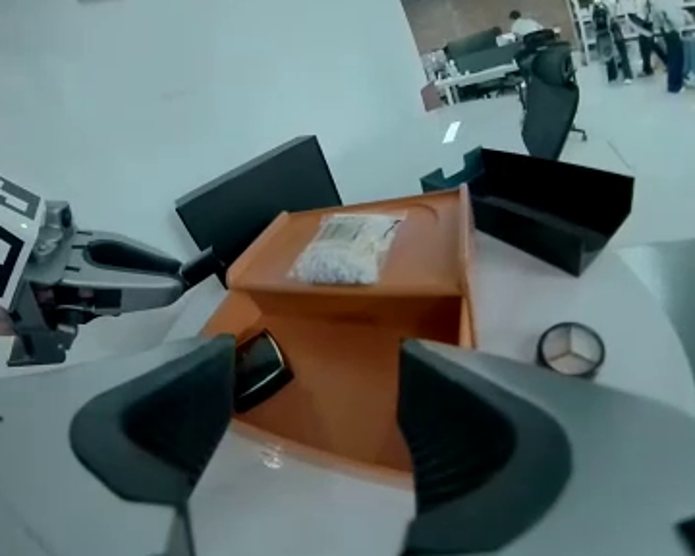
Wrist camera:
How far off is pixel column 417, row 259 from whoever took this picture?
About 241 millimetres.
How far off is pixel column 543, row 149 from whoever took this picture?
About 1162 millimetres.
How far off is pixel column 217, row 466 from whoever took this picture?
About 224 millimetres.
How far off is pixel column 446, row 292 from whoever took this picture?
About 209 millimetres.
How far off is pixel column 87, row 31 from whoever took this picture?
About 245 millimetres.
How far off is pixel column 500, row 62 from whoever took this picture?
About 2622 millimetres.
